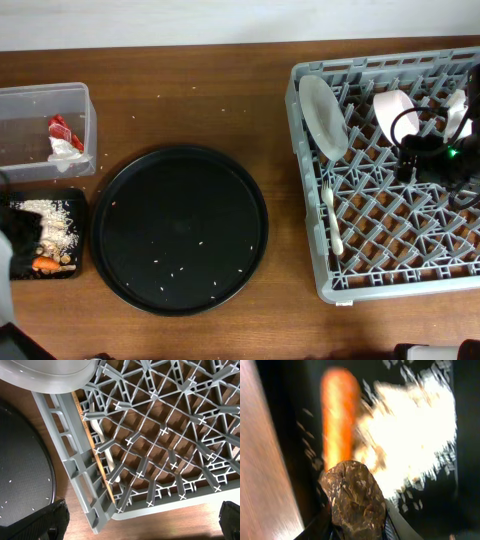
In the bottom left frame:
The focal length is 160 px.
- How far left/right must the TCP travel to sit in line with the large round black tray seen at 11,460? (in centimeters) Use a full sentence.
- The off-center distance of the large round black tray seen at 11,460 from the gripper centerline is 31.6 cm to the left.
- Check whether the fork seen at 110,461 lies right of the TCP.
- no
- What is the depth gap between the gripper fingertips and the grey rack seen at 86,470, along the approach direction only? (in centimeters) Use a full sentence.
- Only counting the approach direction, the grey rack seen at 86,470 is forward of the fingertip plane by 17.8 cm.
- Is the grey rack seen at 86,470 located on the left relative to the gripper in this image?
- yes
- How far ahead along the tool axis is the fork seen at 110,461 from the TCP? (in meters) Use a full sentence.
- Counting only the direction the gripper points, the fork seen at 110,461 is ahead of the jaw tips by 0.207 m.
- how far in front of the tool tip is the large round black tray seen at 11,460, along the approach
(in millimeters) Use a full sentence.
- The forward offset of the large round black tray seen at 11,460 from the gripper's fingertips along the gripper's pointing direction is 260 mm.
